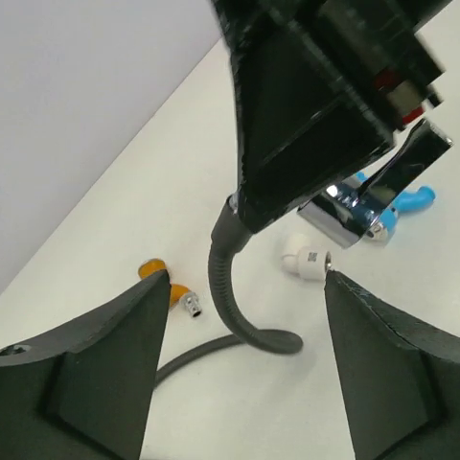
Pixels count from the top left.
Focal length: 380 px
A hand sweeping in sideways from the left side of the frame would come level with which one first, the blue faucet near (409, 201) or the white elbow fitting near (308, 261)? the white elbow fitting
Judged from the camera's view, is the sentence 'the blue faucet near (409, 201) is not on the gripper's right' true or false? false
